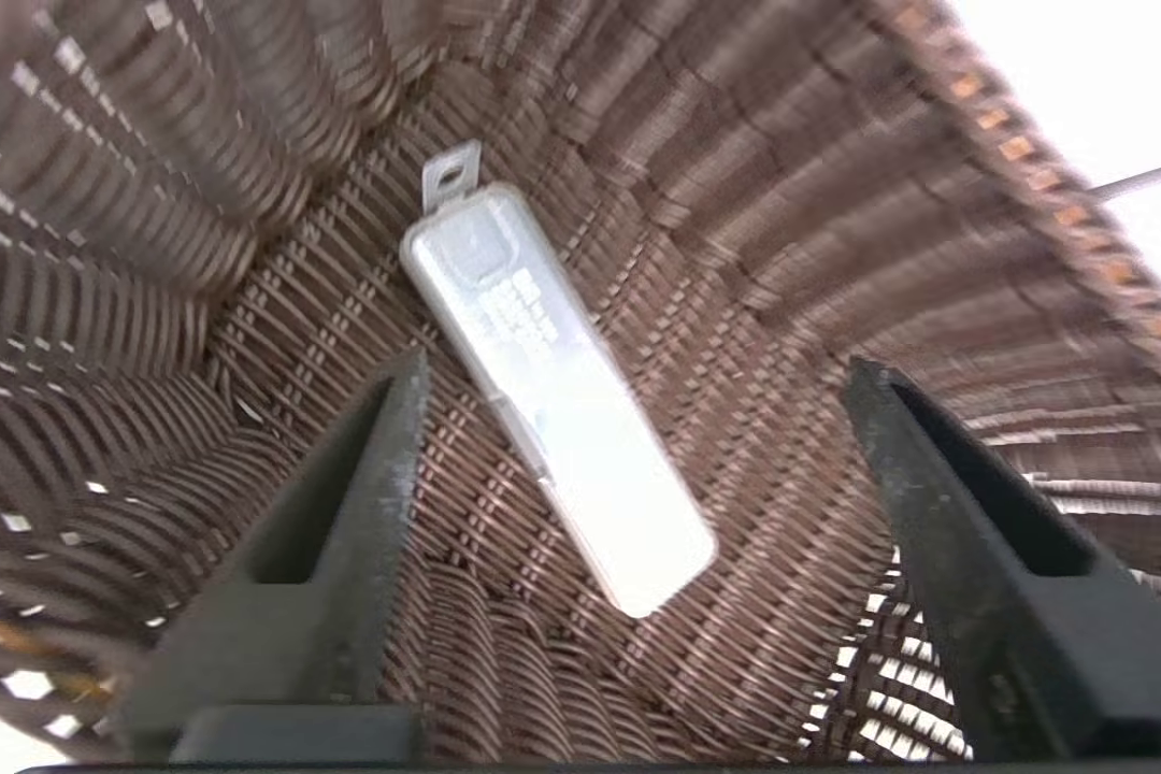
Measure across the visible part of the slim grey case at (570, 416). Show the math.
True span: about 13.8 cm
Endpoints: (425, 166), (673, 594)
Span in the image = sqrt((673 - 425)^2 + (594 - 166)^2) = 495 px
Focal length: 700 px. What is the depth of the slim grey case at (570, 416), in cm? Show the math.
Depth = focal length * true span / span in the image = 700 * 13.8 / 495 = 19.5 cm
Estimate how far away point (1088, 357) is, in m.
0.190
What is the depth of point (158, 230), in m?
0.146
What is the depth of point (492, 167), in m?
0.210
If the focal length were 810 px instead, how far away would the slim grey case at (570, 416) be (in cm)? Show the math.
Depth = focal length * true span / span in the image = 810 * 13.8 / 495 = 22.6 cm
